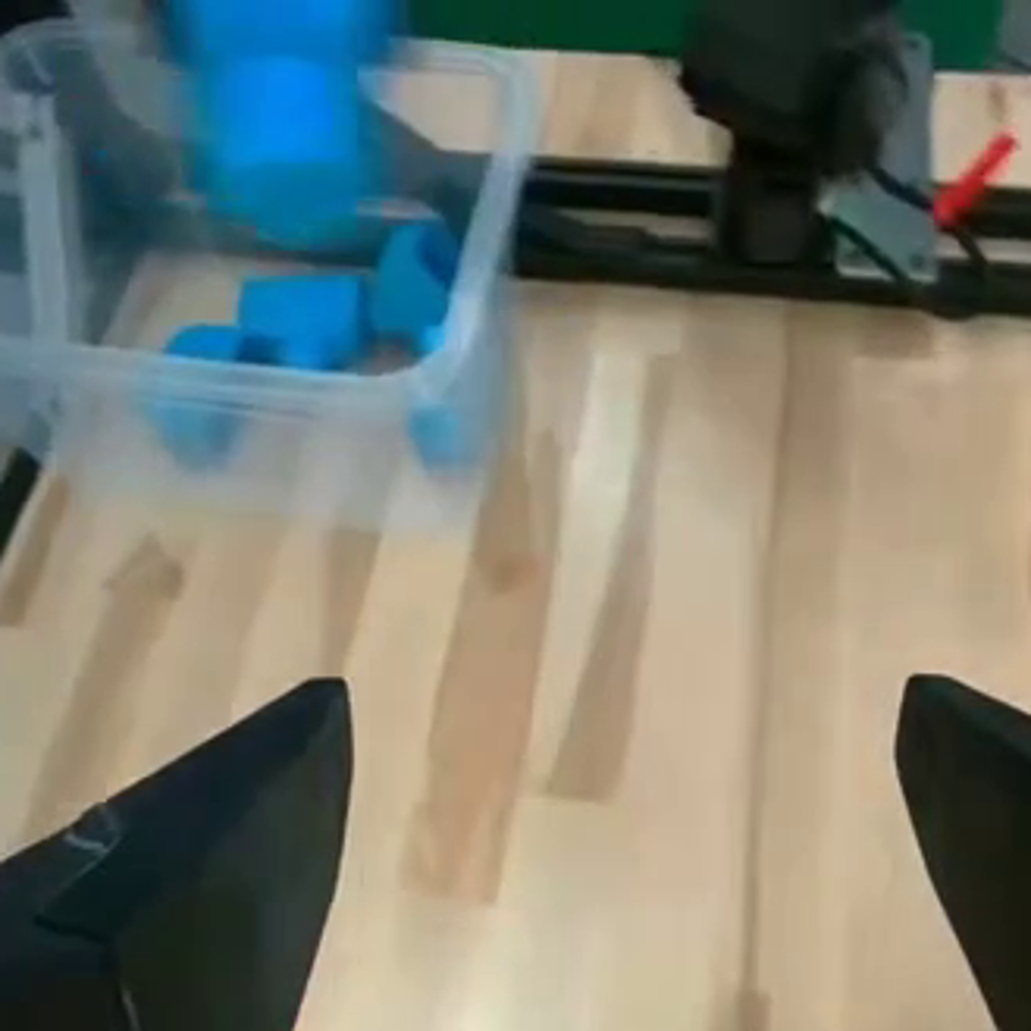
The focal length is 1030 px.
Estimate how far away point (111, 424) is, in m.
0.449
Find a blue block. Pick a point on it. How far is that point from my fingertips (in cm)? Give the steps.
Where the fingertips would meet: pixel (651, 730), depth ~ 10.9 cm
Blue block: pixel (296, 311), depth ~ 51.9 cm
Forward = object depth - fingertip depth = 51.9 - 10.9 = 41.0 cm
Right of the fingertips ~ -14.0 cm
Down from the fingertips ~ -14.2 cm
Distance = sqrt(forward**2 + right**2 + down**2) = sqrt(41.0**2 + (-14.0)**2 + (-14.2)**2) = 45.6 cm
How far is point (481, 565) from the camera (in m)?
0.487
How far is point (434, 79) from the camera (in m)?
0.449
